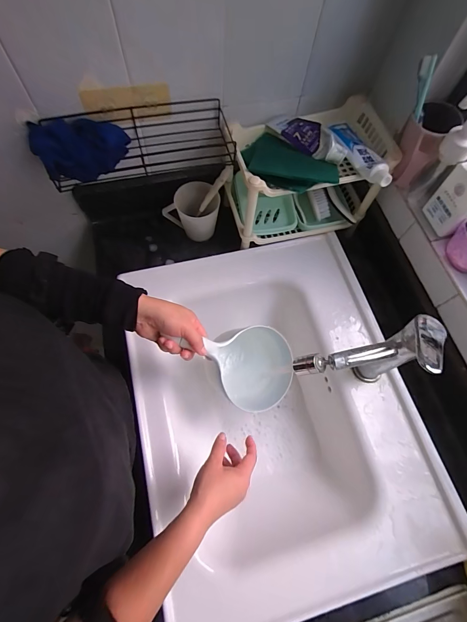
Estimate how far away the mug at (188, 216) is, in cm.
64.7
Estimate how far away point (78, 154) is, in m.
0.482
